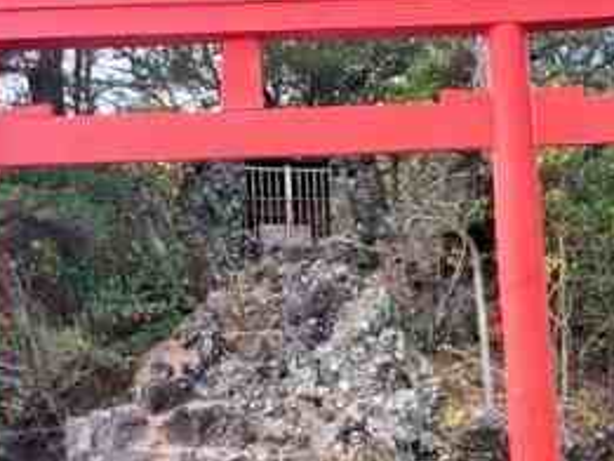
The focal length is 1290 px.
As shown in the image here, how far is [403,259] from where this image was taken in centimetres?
1373

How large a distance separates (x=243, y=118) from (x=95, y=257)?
327 inches

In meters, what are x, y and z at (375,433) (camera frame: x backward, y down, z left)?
(-11.45, 1.81, -0.61)

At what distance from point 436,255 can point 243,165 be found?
251cm

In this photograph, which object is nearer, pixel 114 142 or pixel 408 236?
pixel 114 142

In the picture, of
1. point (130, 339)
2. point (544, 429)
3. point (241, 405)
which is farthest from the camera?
point (130, 339)

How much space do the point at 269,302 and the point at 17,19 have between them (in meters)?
6.50

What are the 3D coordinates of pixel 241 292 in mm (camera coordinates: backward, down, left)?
(-13020, 624, 642)

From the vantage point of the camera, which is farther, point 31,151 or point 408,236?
point 408,236

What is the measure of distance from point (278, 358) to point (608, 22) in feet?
21.6

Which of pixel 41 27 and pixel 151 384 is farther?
pixel 151 384

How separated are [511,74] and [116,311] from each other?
8513mm

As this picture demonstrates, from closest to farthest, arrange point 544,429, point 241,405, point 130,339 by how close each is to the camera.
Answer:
point 544,429
point 241,405
point 130,339

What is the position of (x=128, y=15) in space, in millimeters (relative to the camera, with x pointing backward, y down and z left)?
(-6525, -1058, 867)

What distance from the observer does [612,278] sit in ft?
43.1

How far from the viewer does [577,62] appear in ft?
49.1

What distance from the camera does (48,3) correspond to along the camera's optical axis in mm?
6564

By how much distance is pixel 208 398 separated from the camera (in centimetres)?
1217

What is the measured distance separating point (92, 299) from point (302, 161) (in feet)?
8.91

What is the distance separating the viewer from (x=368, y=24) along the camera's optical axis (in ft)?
21.3

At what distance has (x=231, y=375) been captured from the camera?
12.3 meters

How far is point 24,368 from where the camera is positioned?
14087mm

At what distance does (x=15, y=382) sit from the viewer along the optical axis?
1431 cm
